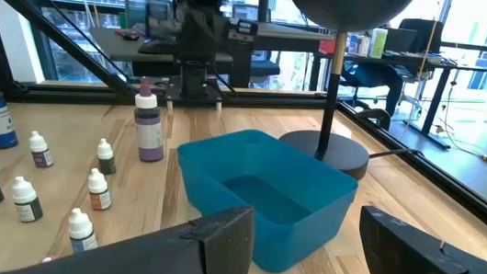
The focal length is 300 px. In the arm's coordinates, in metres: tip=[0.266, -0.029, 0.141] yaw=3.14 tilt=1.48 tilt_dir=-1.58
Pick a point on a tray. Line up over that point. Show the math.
Tray: at (296, 229)
Going straight down, the gripper lands: below the picture
Offset right in the picture ≈ 0.007 m
Offset up in the picture ≈ 0.108 m
Picture right, in the arm's axes = (cos(yaw), sin(yaw)) = (cos(3.14), sin(3.14)) = (-1.000, 0.002)
Picture up, in the arm's axes = (-sin(yaw), cos(yaw)) = (-0.002, -1.000)
Move = offset right · picture right + offset up · picture up = 0.007 · (-1.000, 0.002) + 0.108 · (-0.002, -1.000) = (-0.007, -0.108) m
Target = tip + move = (0.266, -0.029) + (-0.007, -0.108) = (0.259, -0.137) m
Distance to move = √((-0.007)² + (-0.108)²) = 0.108 m
Lined up before the move (within 0.02 m)? 0.108 ≥ 0.02, so no
